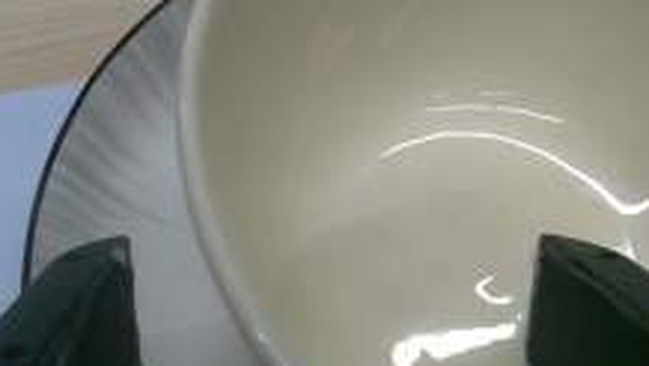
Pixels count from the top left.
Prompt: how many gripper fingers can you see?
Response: two

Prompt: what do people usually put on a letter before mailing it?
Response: a postage stamp

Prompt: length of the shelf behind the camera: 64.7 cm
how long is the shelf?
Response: 64.7 cm

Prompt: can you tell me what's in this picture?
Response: a shiny, empty cream bowl sits on a pale plate with a dark rim, with dark gripper fingers at the bottom corners.

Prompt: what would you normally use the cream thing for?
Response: holding food like soup or cereal

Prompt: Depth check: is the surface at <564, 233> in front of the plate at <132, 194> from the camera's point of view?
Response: No.

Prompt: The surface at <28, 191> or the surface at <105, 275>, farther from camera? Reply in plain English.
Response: The surface at <28, 191> is further.

